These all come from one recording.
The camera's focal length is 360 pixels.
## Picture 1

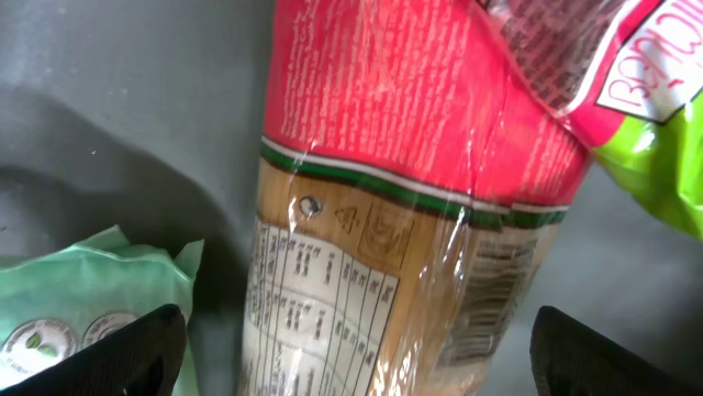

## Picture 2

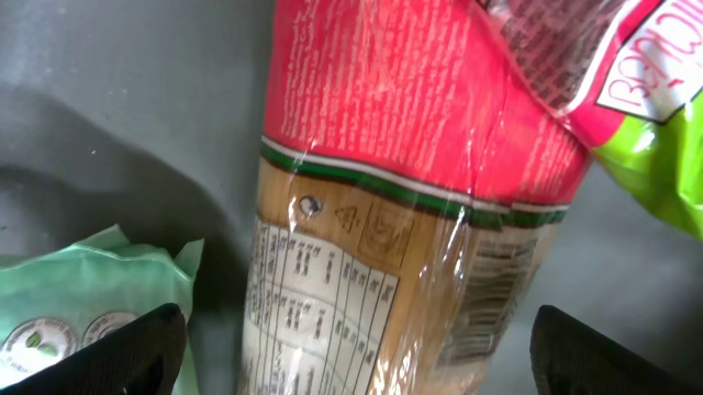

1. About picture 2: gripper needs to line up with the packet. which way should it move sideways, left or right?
right
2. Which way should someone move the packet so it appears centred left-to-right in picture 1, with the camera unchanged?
left
